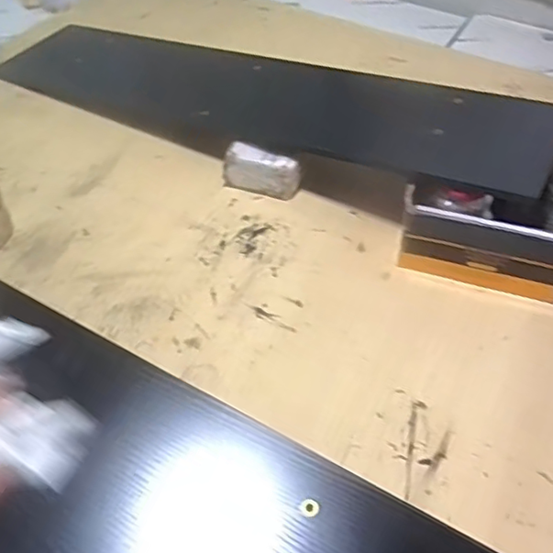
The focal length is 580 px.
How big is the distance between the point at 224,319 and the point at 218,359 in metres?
0.058

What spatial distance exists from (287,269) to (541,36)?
2.926ft

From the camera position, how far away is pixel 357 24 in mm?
1248

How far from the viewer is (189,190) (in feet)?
2.839

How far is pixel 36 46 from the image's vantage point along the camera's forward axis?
1090mm

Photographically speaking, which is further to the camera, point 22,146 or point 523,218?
point 22,146

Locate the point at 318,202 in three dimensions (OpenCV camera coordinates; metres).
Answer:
(0.063, -0.111, 0.866)

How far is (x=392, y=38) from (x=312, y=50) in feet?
0.622

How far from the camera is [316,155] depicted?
87.1cm

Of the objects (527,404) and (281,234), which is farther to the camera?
(281,234)

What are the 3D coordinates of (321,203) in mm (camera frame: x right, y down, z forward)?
(67, -110, 865)

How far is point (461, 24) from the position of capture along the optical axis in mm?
1290

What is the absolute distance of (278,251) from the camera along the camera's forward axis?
0.796 m

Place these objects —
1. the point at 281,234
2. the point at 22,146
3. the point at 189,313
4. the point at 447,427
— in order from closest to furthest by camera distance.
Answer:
the point at 447,427 < the point at 189,313 < the point at 281,234 < the point at 22,146

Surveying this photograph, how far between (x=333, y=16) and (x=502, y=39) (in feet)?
1.199

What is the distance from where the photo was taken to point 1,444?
1.327ft

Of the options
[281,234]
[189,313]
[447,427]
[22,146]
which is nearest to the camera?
[447,427]

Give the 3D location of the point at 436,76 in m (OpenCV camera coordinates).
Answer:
(0.310, -0.386, 1.119)

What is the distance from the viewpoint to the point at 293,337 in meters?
0.704

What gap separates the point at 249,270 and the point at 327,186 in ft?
0.648

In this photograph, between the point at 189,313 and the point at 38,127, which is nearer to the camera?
the point at 189,313

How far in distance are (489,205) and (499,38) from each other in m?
0.671

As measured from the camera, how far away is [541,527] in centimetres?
57.3
